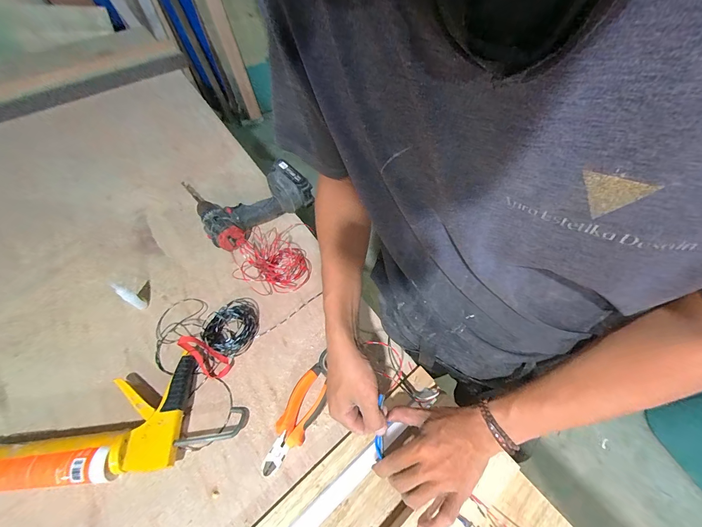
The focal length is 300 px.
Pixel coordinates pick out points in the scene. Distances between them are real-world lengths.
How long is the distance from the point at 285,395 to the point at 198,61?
2.202m

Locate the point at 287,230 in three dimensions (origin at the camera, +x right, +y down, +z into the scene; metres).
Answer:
(-0.142, -0.074, 0.667)

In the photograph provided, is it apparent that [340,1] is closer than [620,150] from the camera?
No

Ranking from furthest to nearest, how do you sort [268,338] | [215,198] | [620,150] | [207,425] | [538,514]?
[215,198], [268,338], [207,425], [538,514], [620,150]

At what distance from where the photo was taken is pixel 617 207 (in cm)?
16.9

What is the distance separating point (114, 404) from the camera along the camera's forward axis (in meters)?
0.501

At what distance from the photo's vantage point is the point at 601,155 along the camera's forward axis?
0.520 feet

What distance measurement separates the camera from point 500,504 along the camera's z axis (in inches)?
15.60

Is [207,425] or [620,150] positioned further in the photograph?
[207,425]

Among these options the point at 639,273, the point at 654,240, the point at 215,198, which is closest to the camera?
the point at 654,240

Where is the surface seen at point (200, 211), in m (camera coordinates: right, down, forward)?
(-0.329, -0.113, 0.656)

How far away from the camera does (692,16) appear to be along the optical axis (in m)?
0.112

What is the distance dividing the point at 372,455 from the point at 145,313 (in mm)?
489

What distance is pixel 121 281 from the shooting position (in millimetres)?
623

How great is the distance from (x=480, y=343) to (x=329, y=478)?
282 millimetres

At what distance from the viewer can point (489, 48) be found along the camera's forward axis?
0.118 m

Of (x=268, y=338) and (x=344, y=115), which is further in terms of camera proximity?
(x=268, y=338)

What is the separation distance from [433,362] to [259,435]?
0.947 ft

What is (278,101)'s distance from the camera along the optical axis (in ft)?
1.125

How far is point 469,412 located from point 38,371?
2.348 ft

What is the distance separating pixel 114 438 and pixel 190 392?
0.105m

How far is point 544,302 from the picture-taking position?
0.293 m

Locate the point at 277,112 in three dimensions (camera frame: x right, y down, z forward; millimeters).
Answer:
(-89, -181, 361)
